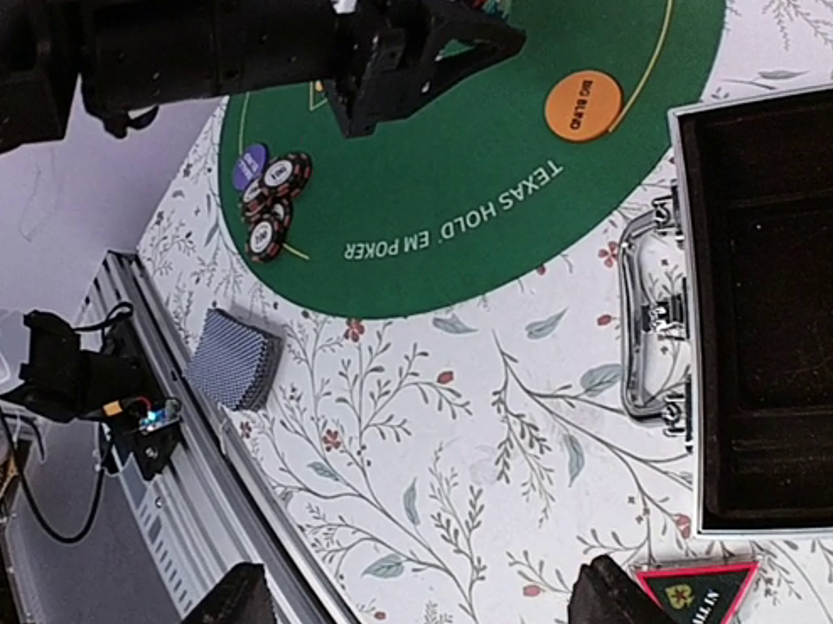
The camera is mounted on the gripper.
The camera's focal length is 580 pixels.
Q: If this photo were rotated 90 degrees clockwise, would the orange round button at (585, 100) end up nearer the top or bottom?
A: Bottom
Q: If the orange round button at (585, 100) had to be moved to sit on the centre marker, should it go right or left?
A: Left
